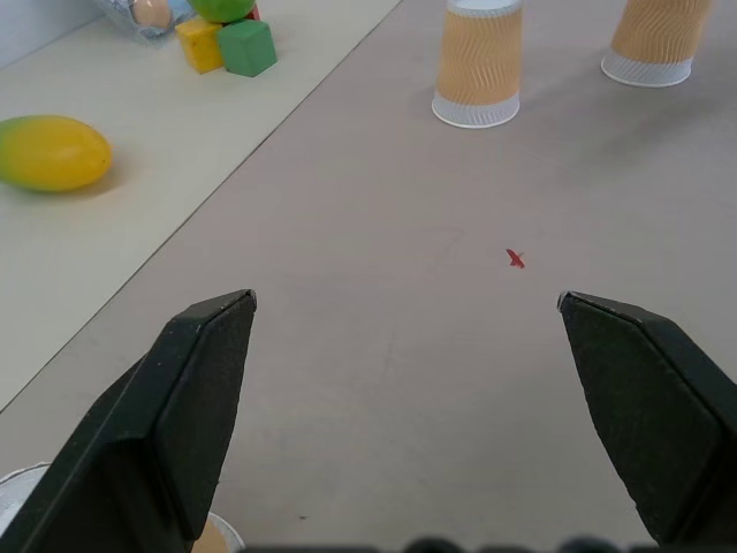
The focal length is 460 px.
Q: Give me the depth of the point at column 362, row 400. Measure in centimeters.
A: about 22.1 cm
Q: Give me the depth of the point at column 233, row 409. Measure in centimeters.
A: about 8.7 cm
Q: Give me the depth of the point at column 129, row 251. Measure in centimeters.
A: about 30.7 cm
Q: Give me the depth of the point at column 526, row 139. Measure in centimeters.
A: about 34.7 cm
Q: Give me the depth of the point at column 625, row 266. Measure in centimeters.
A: about 25.7 cm
